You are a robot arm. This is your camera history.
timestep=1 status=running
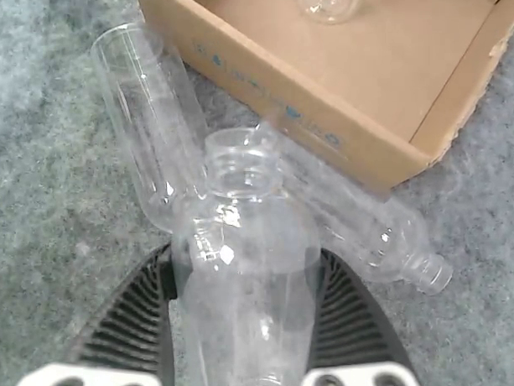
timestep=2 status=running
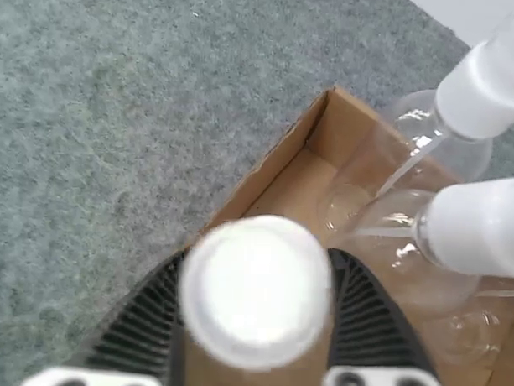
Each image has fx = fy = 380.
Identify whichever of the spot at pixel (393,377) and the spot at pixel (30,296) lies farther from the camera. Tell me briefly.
I think the spot at pixel (30,296).

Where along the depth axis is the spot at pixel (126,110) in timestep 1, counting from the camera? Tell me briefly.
Around 21.1 cm.

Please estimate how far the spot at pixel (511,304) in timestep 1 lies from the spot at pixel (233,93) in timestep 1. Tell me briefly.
I'd say 18.5 cm.

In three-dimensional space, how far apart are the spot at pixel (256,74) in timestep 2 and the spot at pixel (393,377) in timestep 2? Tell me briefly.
~28.2 cm

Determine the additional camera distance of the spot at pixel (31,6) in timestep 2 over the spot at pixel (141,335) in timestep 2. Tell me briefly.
by 21.5 cm

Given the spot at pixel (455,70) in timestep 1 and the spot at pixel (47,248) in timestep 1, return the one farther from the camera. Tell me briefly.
Farther: the spot at pixel (455,70) in timestep 1

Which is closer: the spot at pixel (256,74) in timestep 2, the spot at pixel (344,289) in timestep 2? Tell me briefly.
It's the spot at pixel (344,289) in timestep 2.

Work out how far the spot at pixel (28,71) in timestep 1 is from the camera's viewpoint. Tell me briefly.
Its depth is about 21.4 cm.

